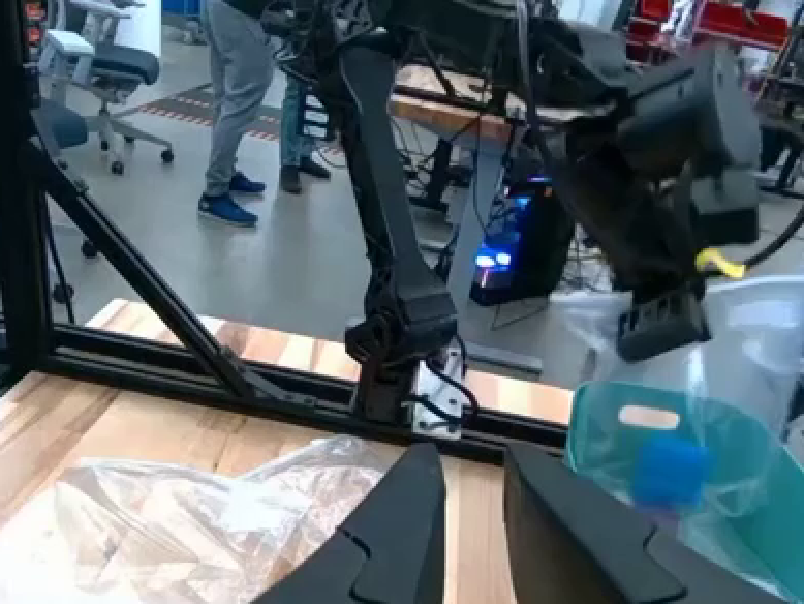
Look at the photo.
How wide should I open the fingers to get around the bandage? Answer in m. 0.065m
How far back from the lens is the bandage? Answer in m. 0.609m
